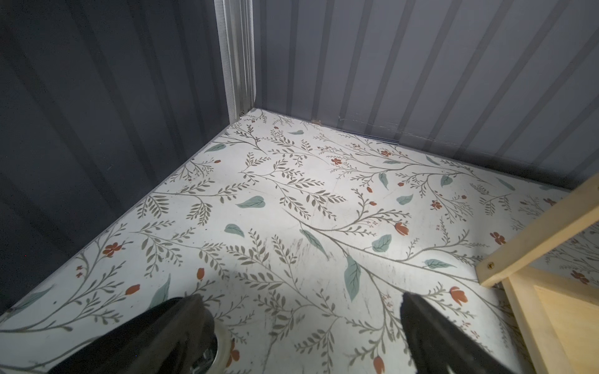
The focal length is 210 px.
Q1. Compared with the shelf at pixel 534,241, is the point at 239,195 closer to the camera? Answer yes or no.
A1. No

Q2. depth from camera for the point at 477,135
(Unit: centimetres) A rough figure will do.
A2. About 36 cm

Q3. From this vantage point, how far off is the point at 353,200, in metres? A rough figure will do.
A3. About 0.26 m

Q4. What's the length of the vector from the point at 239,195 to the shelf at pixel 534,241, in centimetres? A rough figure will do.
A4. About 27 cm

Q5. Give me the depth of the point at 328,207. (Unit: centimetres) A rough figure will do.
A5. About 25 cm

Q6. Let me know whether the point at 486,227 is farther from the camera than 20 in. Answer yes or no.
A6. No

